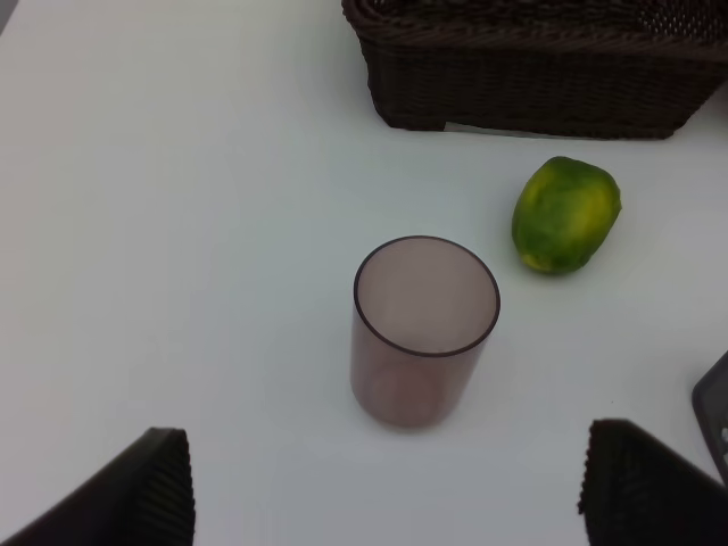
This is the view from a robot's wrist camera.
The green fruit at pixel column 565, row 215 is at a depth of 42.8 centimeters.
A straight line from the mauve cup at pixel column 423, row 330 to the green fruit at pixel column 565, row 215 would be 12.1 centimeters long.
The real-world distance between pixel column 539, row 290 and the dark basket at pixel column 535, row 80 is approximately 15.0 centimeters.
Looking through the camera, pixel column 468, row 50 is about 46.1 centimeters away.
